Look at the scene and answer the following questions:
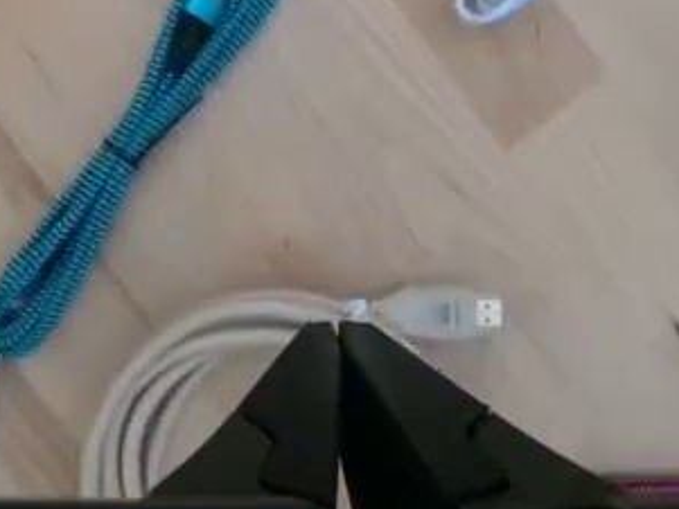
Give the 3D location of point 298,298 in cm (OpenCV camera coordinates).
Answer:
(-1.5, 1.5, 25.7)

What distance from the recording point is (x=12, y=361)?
25.2cm

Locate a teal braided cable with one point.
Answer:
(127, 152)

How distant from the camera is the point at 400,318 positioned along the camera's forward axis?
261 millimetres

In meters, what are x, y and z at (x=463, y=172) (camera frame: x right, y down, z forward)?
(0.044, -0.030, 0.274)

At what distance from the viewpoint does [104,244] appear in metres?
0.25

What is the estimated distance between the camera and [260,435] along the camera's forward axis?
0.07 m

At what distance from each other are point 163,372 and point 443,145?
131 mm

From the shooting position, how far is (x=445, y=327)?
0.26 metres

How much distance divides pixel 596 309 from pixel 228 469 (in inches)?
9.69

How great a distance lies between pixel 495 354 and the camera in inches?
11.05

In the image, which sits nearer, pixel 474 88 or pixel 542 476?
pixel 542 476

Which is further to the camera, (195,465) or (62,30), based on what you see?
(62,30)

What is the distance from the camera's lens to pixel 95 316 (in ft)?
0.84

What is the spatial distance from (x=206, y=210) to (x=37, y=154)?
0.208ft

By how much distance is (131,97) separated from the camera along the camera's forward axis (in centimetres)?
25.2

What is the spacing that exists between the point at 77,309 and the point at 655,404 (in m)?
0.22

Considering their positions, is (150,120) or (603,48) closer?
(150,120)
